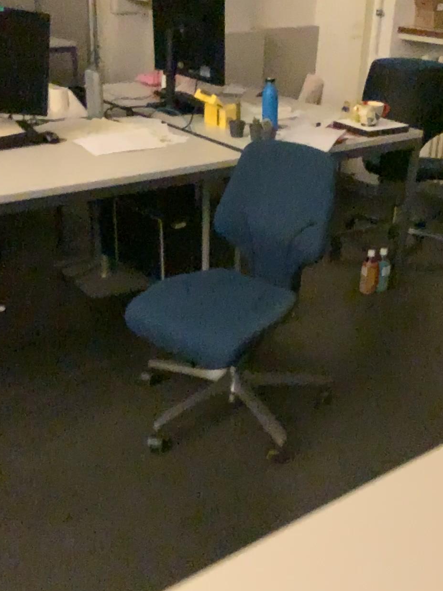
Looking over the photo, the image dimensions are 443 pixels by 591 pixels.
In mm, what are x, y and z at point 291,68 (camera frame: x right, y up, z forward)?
(444, 1444, 4861)

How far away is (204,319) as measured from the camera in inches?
88.8

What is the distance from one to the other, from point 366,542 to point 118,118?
107 inches

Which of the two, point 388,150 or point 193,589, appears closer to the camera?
point 193,589

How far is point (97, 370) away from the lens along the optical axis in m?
2.81

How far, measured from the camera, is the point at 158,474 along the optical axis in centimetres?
227

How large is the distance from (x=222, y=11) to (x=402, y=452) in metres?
2.99

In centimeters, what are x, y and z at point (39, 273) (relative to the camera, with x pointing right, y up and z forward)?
(-84, 10, 359)

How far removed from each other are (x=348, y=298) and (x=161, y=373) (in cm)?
105

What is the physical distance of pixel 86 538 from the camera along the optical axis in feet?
6.62

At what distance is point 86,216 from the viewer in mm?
4030

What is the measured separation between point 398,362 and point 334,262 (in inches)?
39.8

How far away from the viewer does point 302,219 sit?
2.39 metres

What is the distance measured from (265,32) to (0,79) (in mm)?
2489

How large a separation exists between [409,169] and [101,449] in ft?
6.13

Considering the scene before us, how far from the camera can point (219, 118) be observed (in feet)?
10.6

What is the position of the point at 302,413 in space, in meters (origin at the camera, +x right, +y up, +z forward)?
(0.27, -0.39, 2.57)

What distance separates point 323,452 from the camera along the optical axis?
7.79ft

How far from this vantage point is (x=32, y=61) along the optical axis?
2.82 meters
